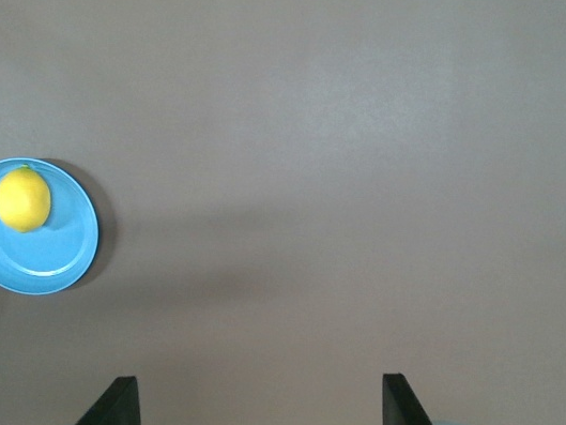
What's the depth of the spot at (437, 324) in this frame? [m] ~0.618 metres.
What's the camera depth reading for the spot at (81, 105)? [m] ~0.589 metres.
What is the depth value of the spot at (129, 320)? [m] ~0.632 metres.
At what distance from the camera does the spot at (78, 260) appear? [m] ~0.606 metres.
